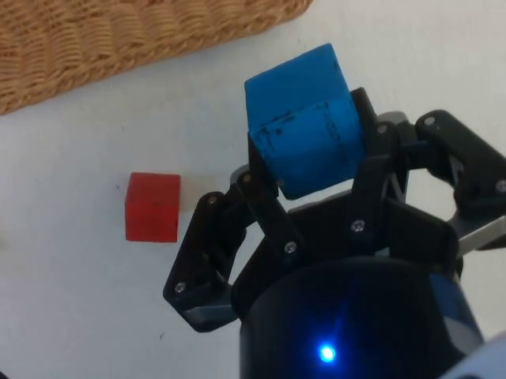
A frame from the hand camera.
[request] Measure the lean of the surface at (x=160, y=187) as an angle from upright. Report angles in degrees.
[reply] 0
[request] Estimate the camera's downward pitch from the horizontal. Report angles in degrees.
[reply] 53
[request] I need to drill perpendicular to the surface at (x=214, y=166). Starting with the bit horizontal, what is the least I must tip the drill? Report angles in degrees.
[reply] 90
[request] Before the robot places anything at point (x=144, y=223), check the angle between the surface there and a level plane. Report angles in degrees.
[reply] 1
